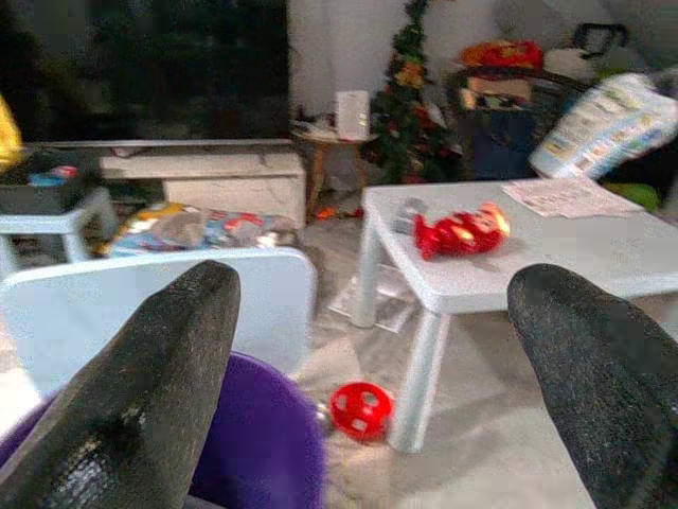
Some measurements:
### Give your best guess for how wide the red ball at <361, 409> is.
150 mm.

